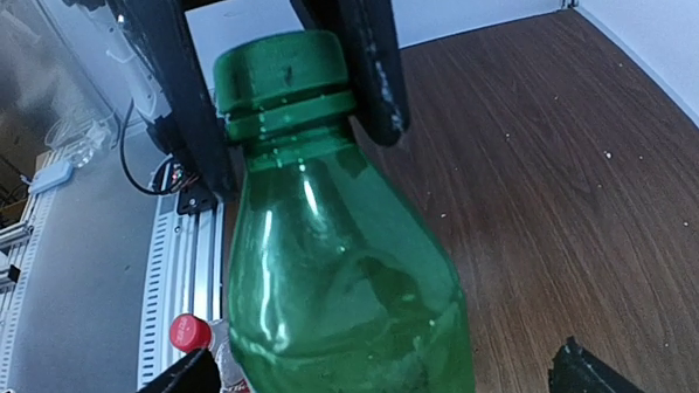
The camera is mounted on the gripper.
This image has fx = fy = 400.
Up or down: where is the green cap at pixel (278, 83) in the image relative to the red cap at pixel (191, 335)? Up
quick one: does the green bottle at pixel (348, 321) move right or left to get to the red cap at pixel (191, 335)? Left
Depth from the camera, the red cap at pixel (191, 335) as reference: is the green bottle at pixel (348, 321) farther or closer? Closer
